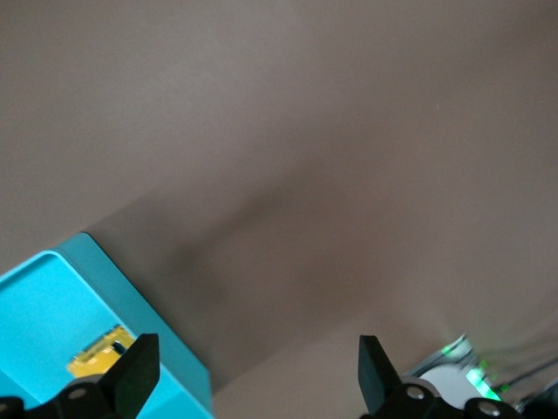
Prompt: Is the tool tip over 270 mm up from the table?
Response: Yes.

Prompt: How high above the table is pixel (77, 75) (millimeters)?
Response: 0

